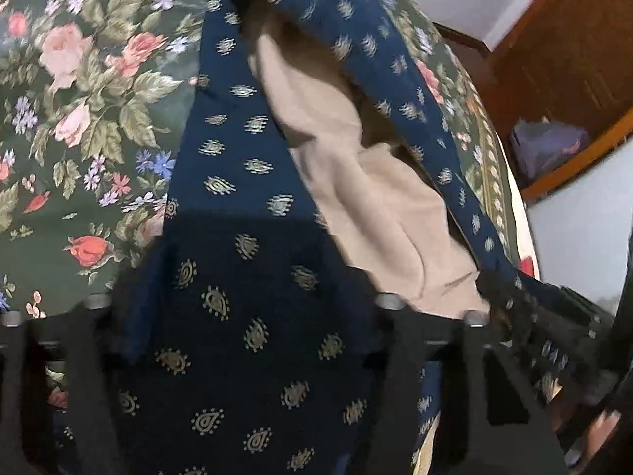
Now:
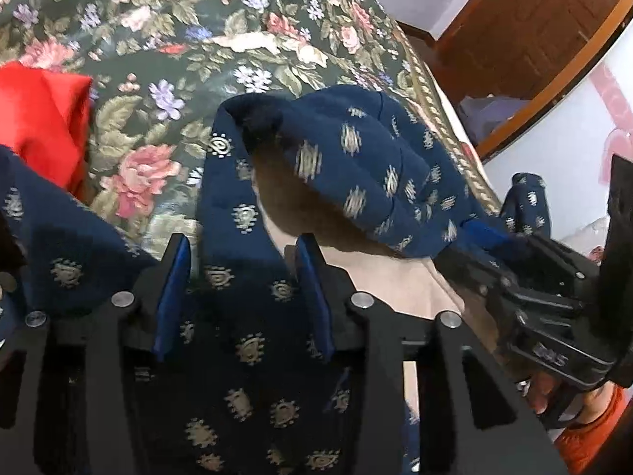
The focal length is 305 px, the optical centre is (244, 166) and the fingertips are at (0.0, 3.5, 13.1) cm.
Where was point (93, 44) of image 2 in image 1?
[28, 161]
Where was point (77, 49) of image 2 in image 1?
[13, 164]
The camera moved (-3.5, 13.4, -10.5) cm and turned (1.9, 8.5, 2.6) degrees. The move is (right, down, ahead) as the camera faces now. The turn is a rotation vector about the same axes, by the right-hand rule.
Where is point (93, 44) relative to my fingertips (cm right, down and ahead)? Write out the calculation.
In image 1: (28, 161)
Lens distortion: too large to triangulate
Estimated depth ≈ 26.6 cm
Right of the camera ≈ -15.5 cm
Down from the camera ≈ -12.4 cm
From the fingertips = (right, down, depth) − fingertips = (-15.5, -12.4, 26.6) − (0.0, 3.5, 13.1) = (-15.5, -15.9, 13.5) cm
Between the fingers? no
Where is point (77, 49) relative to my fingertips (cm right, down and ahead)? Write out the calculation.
In image 1: (13, 164)
Lens distortion: too large to triangulate
Estimated depth ≈ 26.3 cm
Right of the camera ≈ -17.2 cm
Down from the camera ≈ -12.0 cm
From the fingertips = (right, down, depth) − fingertips = (-17.2, -12.0, 26.3) − (0.0, 3.5, 13.1) = (-17.2, -15.5, 13.2) cm
Between the fingers? no
